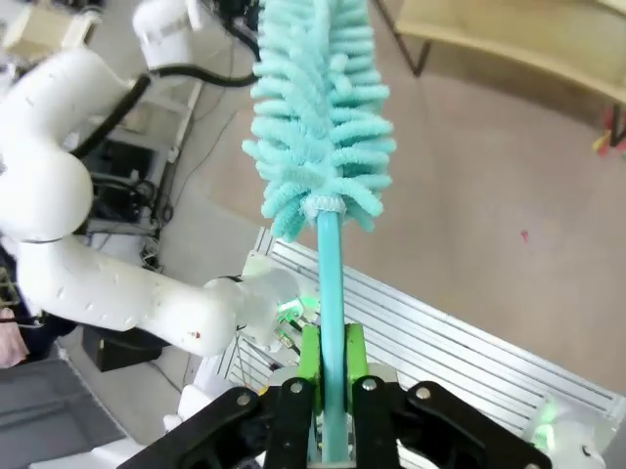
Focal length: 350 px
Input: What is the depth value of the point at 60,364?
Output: roughly 274.9 cm
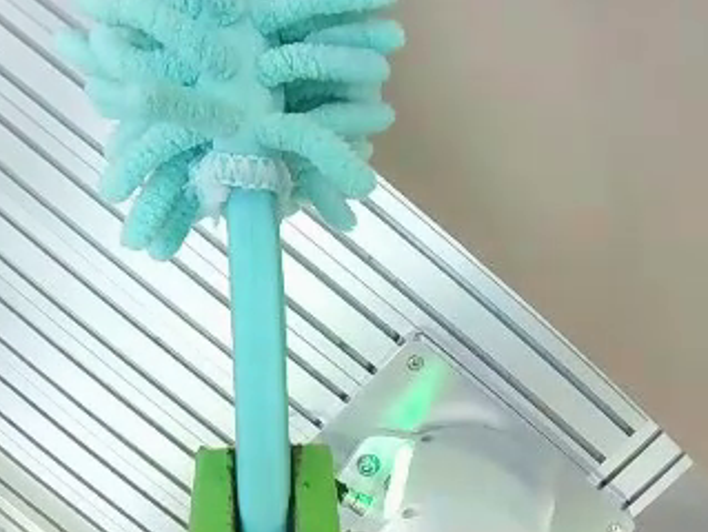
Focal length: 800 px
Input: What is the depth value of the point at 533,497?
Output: roughly 53.9 cm
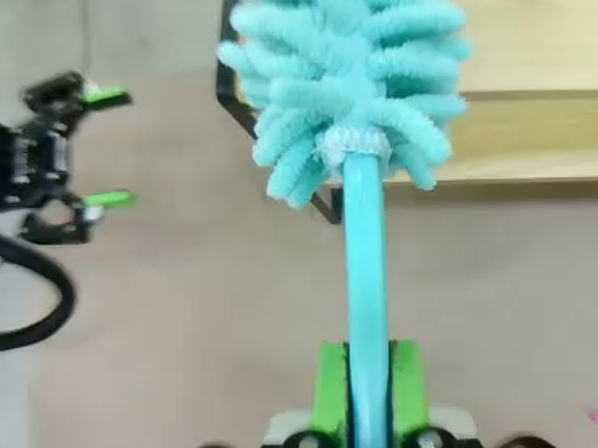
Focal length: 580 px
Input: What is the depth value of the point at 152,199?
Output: roughly 69.9 cm
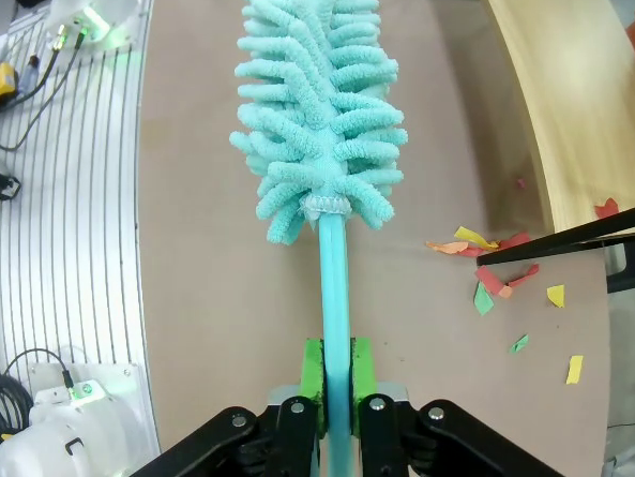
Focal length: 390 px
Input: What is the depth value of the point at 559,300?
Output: roughly 41.7 cm
